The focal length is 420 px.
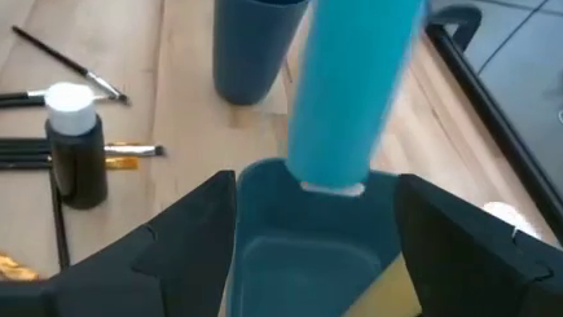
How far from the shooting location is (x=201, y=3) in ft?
1.767

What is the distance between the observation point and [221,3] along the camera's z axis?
347 mm

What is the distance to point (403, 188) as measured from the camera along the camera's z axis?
10.2 cm

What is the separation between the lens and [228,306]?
0.268 m

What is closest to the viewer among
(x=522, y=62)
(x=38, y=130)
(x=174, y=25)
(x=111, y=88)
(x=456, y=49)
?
(x=38, y=130)

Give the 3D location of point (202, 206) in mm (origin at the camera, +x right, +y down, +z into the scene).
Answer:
(-15, 9, 82)

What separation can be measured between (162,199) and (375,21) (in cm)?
23.9

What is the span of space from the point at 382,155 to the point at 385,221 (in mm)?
120

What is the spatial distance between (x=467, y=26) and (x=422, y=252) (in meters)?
0.660

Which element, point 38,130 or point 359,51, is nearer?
point 359,51

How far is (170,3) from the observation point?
52.1cm

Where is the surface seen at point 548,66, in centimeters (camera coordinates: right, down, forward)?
(170.0, -58.6, 261.8)

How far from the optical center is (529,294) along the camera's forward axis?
0.192 feet

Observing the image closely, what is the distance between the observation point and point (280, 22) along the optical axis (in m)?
0.346

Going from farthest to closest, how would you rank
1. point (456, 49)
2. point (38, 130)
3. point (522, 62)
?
point (522, 62)
point (456, 49)
point (38, 130)

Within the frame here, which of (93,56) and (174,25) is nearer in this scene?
(93,56)

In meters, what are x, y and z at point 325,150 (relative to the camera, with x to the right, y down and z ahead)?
(0.020, -0.004, 0.191)

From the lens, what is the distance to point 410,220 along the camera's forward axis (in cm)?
9.6

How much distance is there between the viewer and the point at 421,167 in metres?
0.435

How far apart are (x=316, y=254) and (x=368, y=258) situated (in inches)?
1.73

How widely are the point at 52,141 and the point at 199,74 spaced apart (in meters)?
0.207

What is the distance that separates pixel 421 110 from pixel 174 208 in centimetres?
46.6

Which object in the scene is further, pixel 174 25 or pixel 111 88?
pixel 174 25
